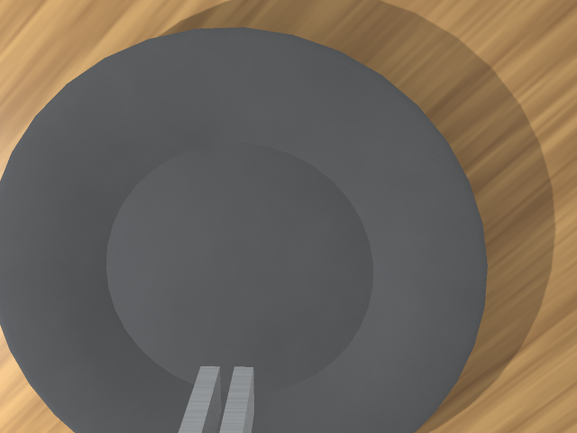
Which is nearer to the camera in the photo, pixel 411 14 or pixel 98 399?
pixel 411 14

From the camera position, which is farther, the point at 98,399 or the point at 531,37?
the point at 98,399

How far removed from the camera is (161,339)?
0.251 meters

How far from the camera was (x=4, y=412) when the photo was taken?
26.9cm

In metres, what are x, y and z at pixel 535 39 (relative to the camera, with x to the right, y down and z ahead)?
(0.096, -0.069, 0.215)

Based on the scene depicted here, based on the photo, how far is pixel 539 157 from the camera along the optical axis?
0.227 meters

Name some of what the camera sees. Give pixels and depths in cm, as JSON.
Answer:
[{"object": "plate", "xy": [239, 240], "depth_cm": 23.7}]

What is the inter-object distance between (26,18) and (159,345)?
148 millimetres

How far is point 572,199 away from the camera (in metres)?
0.232

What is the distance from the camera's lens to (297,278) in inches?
9.48

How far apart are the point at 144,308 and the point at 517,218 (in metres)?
0.167

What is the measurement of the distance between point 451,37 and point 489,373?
0.150m

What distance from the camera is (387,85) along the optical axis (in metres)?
0.203

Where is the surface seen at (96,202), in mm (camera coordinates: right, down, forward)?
(-80, -6, 231)

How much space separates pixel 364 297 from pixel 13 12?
0.185 meters

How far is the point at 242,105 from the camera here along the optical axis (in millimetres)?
216

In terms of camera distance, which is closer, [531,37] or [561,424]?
[531,37]

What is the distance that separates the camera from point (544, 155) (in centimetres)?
22.7
